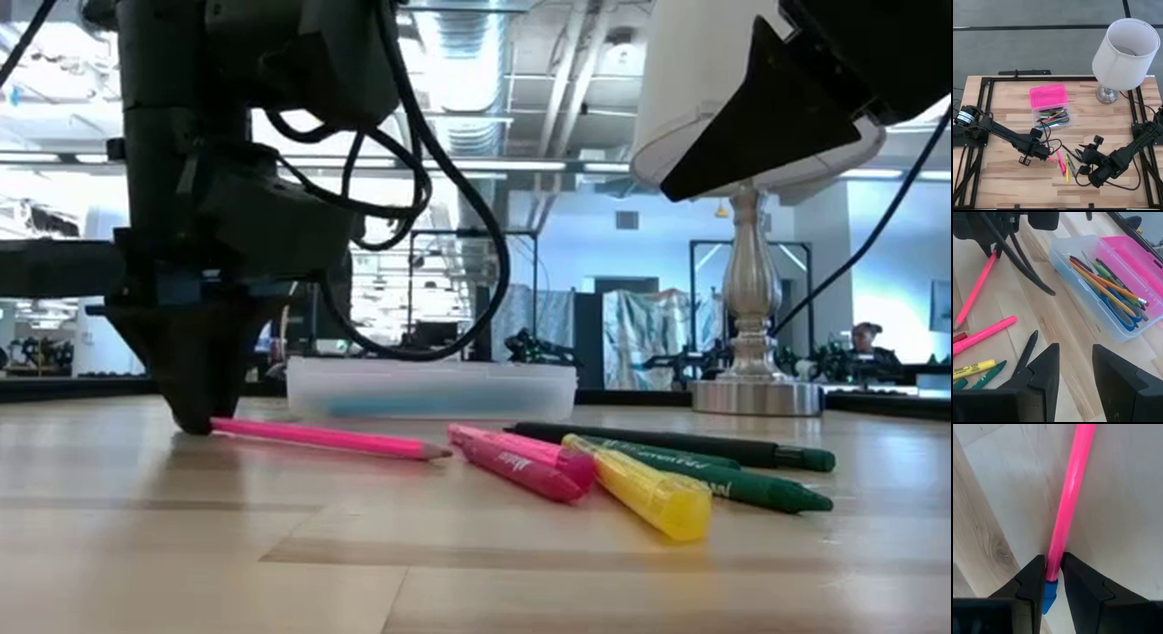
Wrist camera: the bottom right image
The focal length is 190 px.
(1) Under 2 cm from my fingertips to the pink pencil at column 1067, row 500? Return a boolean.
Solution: false
